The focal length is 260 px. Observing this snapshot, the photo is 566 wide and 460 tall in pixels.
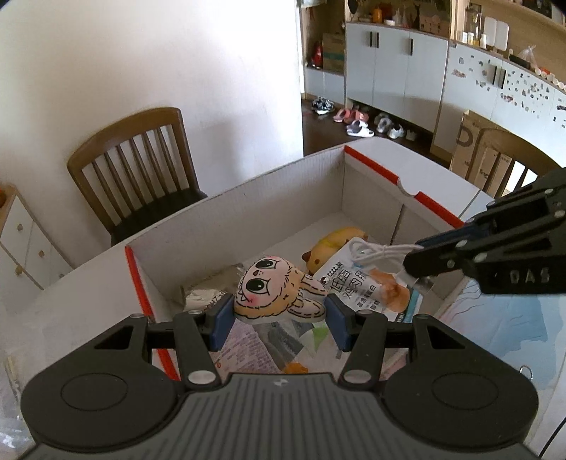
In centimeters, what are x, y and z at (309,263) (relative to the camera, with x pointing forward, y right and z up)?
(29.6, 3.3, -3.2)

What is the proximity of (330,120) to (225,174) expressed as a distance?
163.2 centimetres

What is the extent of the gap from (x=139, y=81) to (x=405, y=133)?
6.869 feet

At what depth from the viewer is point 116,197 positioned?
2.878 feet

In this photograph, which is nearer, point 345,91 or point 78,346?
point 78,346

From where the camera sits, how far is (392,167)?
0.461m

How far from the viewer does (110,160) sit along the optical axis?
2.604 ft

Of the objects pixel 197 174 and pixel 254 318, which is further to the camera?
pixel 197 174

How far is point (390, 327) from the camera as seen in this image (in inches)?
3.58

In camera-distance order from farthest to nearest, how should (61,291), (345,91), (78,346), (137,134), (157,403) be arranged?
(345,91), (137,134), (61,291), (78,346), (157,403)

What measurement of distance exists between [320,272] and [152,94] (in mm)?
888

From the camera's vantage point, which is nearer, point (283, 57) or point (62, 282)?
point (62, 282)

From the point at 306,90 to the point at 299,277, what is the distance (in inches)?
120.97

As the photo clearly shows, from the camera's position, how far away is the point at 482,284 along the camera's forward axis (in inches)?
3.78

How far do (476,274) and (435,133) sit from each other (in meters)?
2.168

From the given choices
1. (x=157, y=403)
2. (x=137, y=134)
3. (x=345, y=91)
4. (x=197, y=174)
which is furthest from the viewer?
(x=345, y=91)

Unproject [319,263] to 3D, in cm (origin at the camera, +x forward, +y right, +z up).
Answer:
(28.5, 4.4, -3.1)

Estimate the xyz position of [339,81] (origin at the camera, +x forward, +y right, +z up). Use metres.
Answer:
(2.271, 0.599, 1.523)

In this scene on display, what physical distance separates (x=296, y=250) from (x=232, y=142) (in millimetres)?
906

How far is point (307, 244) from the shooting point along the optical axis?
0.347 meters

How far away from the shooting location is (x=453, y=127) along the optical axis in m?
1.571

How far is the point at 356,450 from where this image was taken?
0.035m

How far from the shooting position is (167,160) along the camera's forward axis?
36.43 inches
